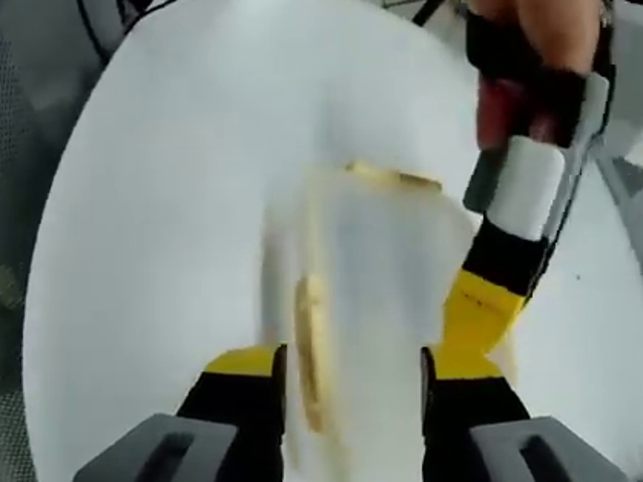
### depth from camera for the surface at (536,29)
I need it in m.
0.086 metres

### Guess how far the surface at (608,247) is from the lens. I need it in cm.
48.5 centimetres

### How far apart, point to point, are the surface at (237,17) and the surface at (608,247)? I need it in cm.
77.1 centimetres

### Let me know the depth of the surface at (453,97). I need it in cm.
40.5 centimetres

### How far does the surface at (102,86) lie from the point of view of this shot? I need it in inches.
7.4 inches

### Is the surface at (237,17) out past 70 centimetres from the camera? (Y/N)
N

